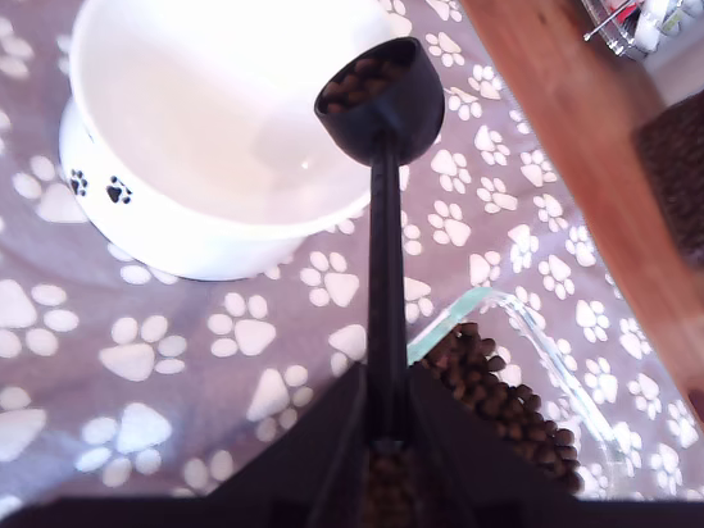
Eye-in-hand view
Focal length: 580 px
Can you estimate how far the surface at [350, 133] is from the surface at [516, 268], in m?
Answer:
~0.206 m.
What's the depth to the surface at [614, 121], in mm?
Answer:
~517 mm.
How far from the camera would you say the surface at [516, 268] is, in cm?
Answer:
~37.1 cm.
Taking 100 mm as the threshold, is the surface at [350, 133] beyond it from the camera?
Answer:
Yep.
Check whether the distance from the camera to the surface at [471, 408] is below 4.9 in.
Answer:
Nope.
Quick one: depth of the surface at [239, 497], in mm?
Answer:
~75 mm.
